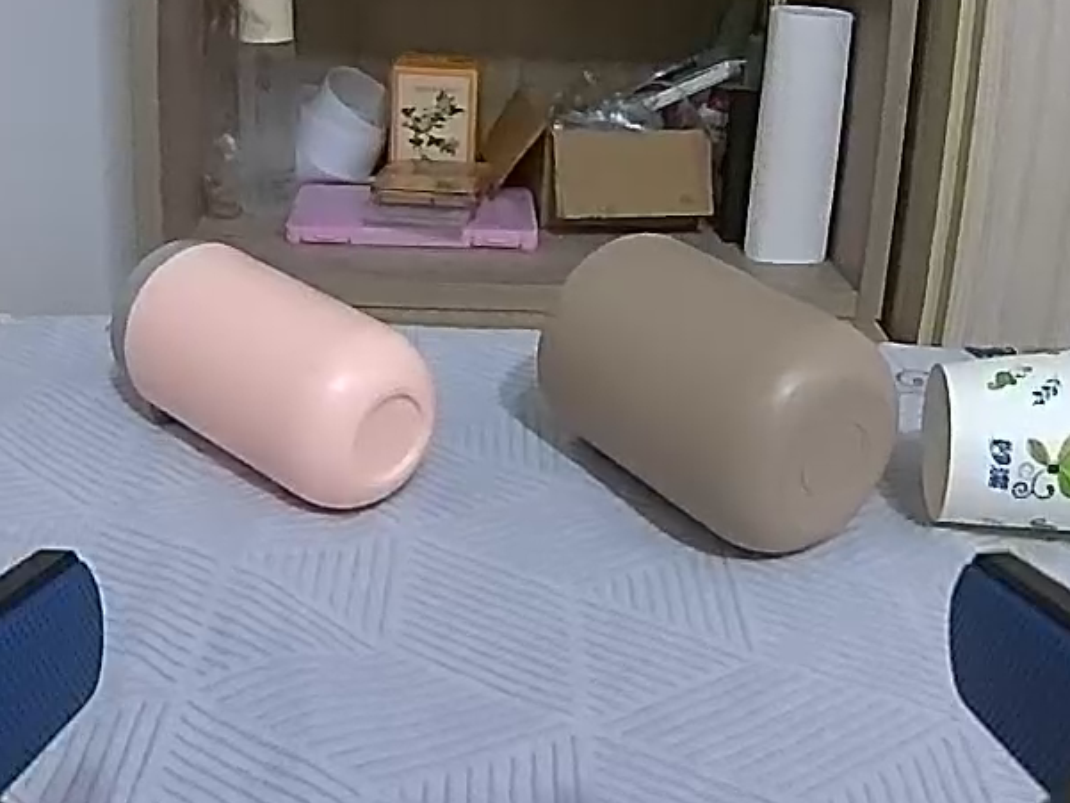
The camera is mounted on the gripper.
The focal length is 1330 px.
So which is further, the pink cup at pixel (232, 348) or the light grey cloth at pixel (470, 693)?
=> pink cup
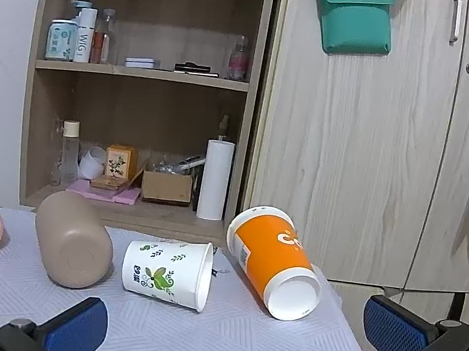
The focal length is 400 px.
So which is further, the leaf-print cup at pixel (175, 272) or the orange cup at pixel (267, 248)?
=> orange cup
